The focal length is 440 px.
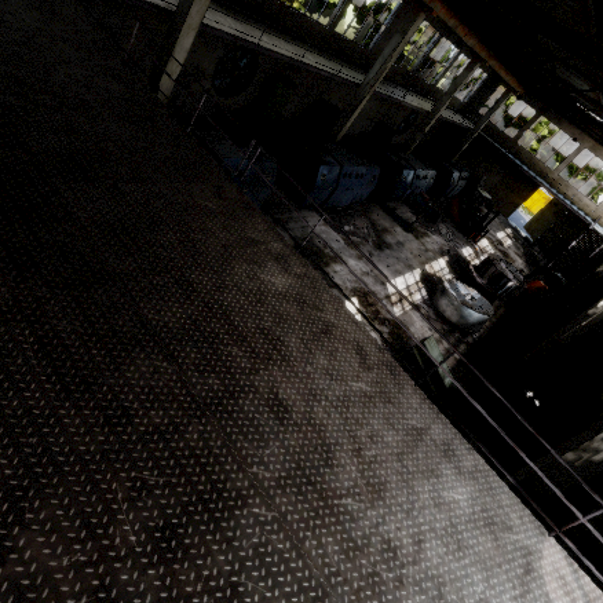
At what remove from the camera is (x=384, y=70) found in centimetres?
1764

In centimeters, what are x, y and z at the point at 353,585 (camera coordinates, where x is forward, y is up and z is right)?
(312, -186, 34)

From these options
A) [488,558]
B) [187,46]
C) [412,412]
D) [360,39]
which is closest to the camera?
[488,558]

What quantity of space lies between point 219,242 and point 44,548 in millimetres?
3160

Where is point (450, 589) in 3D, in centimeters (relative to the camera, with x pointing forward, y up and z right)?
(354, -213, 111)

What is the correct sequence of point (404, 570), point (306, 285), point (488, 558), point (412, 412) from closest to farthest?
point (404, 570) → point (488, 558) → point (412, 412) → point (306, 285)

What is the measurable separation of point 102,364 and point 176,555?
51.2 inches

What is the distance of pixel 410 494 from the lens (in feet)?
13.0

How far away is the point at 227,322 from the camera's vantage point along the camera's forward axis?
4079 millimetres

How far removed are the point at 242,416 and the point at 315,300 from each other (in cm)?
195

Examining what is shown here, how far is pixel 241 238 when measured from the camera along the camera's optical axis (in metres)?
5.12

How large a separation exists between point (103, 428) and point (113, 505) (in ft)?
1.52

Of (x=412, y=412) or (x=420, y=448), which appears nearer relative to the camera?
(x=420, y=448)

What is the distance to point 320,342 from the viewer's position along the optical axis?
4648 mm

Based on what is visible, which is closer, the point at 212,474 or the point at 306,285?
the point at 212,474

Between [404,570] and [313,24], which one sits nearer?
[404,570]

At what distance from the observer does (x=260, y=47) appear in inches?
514

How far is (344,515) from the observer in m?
3.44

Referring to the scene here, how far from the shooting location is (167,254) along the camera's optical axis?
4235 mm

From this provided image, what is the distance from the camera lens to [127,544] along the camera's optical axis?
2526mm

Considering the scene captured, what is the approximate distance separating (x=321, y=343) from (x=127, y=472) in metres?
2.34

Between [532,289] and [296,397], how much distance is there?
1962 cm

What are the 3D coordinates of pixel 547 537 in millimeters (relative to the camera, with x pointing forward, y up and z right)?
(4596, -2287, 2406)
